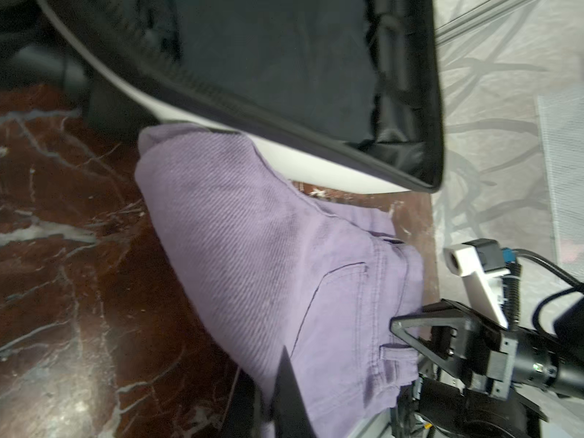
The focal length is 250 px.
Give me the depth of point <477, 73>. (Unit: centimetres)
69 cm, roughly.
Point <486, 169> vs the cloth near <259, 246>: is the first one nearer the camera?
nope
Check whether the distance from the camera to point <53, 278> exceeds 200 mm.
nope
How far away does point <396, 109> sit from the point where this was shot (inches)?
The camera is 13 in from point <396, 109>.
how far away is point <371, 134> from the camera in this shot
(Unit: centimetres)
About 32 cm from the camera.
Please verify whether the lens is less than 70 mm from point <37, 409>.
nope
